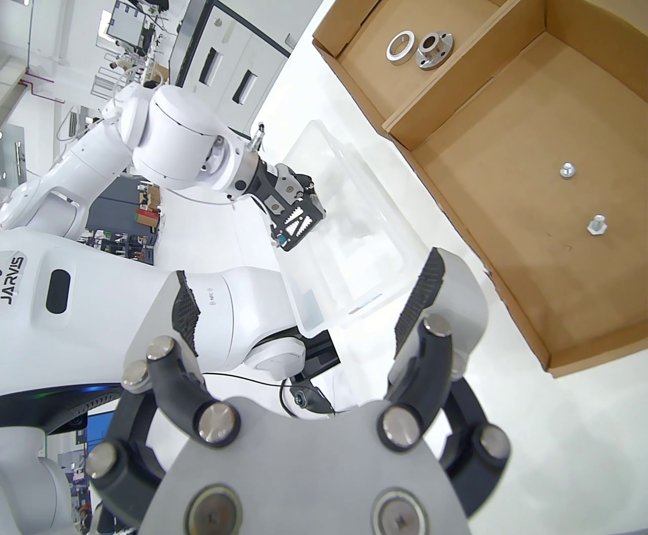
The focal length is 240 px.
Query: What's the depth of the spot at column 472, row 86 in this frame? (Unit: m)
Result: Somewhere near 0.288 m.
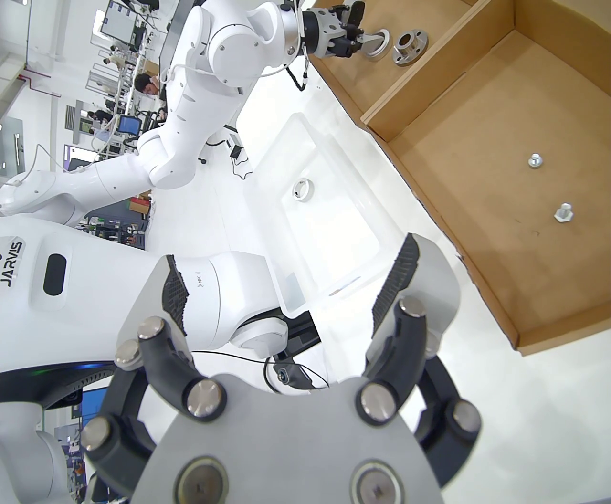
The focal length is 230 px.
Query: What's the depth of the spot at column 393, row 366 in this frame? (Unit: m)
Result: Somewhere near 0.063 m.
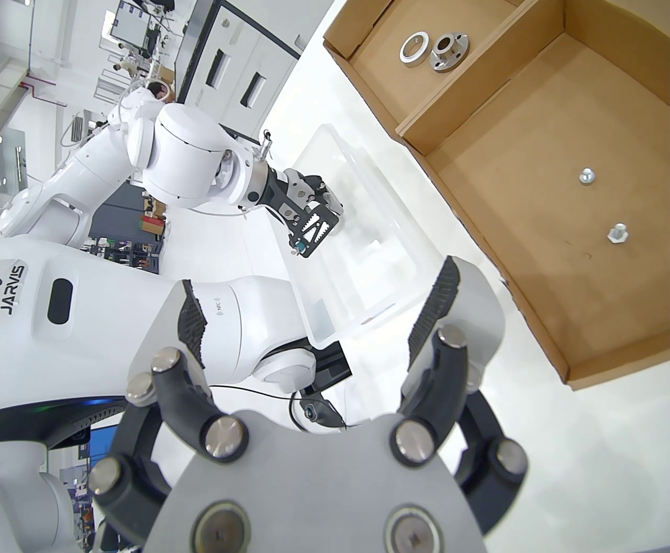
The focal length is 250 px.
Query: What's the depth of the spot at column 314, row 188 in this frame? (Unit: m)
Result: Somewhere near 0.384 m.
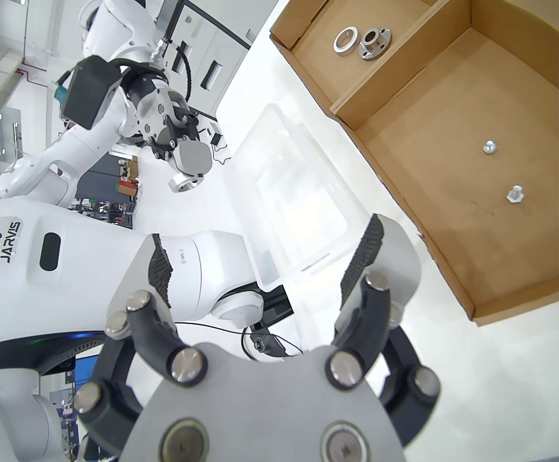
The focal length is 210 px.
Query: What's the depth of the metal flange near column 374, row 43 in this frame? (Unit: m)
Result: Somewhere near 0.323 m.
